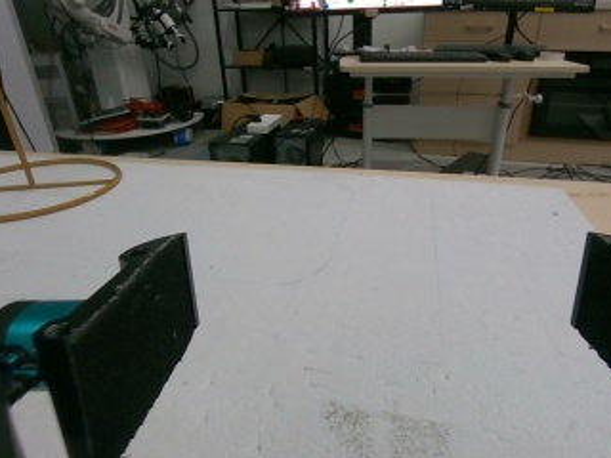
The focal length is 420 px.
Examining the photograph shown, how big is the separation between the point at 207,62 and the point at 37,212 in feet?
10.656

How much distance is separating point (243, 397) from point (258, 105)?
258.2 cm

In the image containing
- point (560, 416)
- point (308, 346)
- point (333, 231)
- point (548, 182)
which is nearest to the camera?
point (560, 416)

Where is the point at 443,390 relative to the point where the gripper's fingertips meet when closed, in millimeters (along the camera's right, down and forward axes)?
(43, 64, 66)

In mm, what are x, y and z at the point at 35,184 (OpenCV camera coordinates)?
(-264, -44, 429)

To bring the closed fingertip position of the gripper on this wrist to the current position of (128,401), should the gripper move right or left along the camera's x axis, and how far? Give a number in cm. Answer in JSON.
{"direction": "left", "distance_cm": 4.7}

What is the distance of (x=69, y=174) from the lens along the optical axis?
0.460m

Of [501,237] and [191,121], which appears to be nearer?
[501,237]

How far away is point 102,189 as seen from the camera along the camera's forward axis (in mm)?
402

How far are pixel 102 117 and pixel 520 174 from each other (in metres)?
2.591

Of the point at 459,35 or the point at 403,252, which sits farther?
the point at 459,35

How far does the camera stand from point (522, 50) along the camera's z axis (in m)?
1.429

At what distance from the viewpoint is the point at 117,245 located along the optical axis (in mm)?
311

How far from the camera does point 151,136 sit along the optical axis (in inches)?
117.70

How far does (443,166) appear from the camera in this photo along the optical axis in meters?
2.364

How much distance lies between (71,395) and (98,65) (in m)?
3.242

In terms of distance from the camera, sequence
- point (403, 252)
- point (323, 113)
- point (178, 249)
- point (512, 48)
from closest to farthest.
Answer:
point (178, 249) < point (403, 252) < point (512, 48) < point (323, 113)

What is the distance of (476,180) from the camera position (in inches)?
15.89

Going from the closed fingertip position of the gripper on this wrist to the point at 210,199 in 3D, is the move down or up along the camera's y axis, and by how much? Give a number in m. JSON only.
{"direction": "up", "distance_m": 0.033}

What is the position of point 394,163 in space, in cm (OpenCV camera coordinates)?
(52.9, -39.0, 242.7)

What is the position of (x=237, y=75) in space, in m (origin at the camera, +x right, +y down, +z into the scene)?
(-0.529, -1.217, 3.333)

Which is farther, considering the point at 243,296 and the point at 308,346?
the point at 243,296

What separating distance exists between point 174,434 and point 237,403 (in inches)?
1.03

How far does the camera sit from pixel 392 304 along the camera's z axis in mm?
232

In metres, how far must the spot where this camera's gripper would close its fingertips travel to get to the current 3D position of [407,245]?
0.189

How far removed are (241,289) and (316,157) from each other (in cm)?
167.5

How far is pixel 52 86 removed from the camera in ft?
8.671
